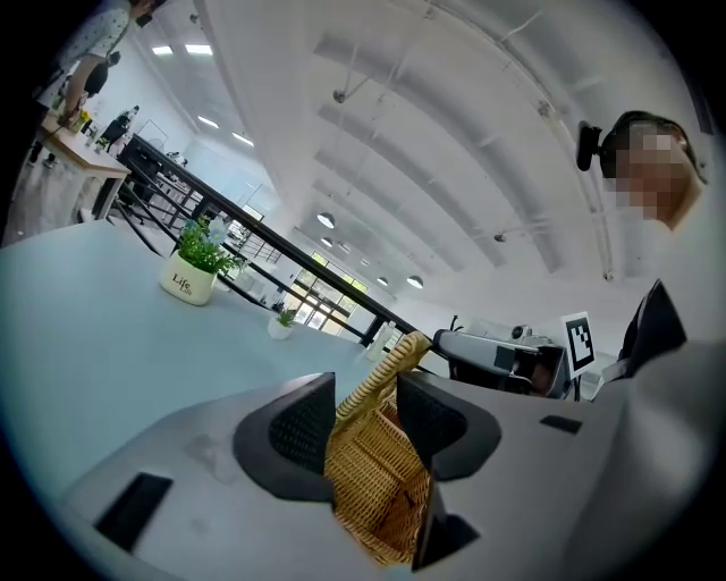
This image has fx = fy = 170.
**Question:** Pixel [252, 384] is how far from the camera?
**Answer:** 22.5 centimeters.

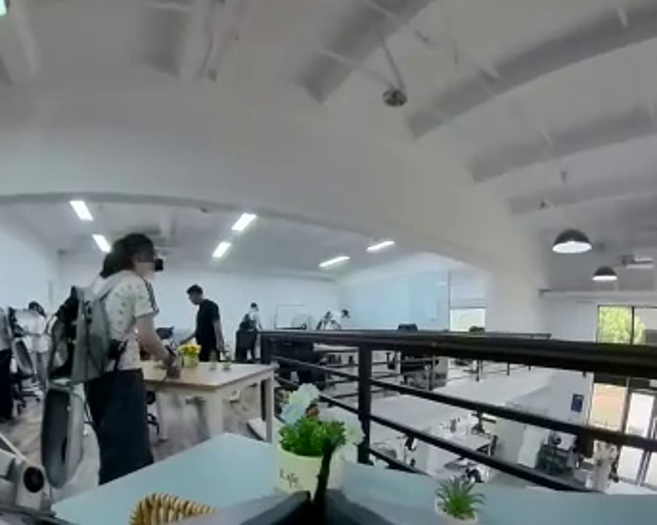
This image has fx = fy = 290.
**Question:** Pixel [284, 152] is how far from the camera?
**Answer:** 281.9 centimeters.

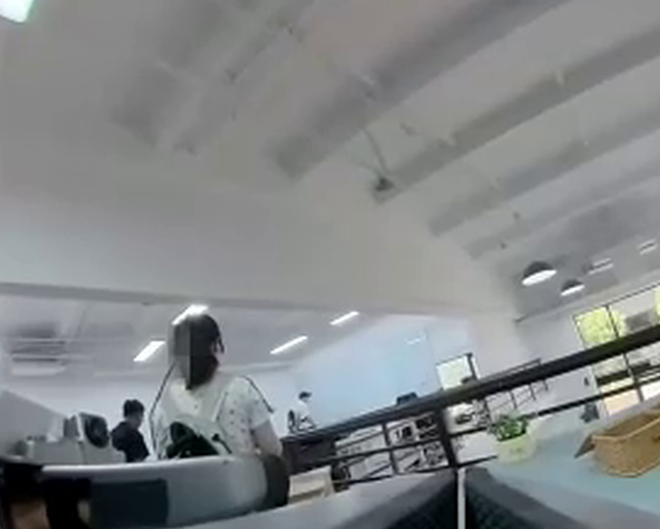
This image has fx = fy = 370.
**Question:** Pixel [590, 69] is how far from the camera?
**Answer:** 286.9 centimeters.

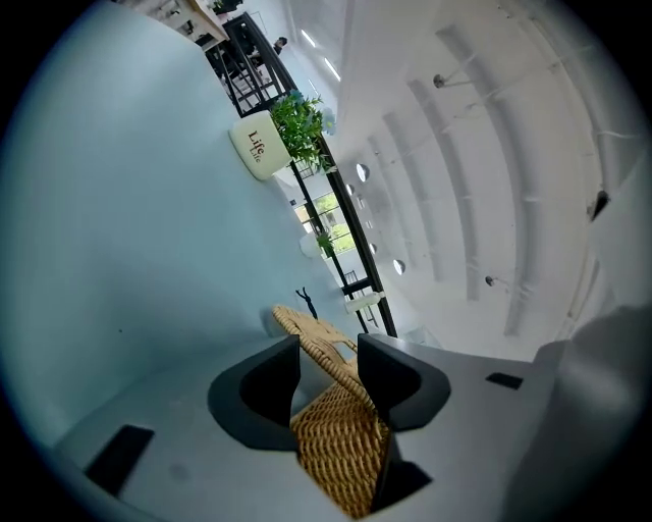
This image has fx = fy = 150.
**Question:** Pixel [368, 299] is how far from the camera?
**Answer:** 76.5 centimeters.

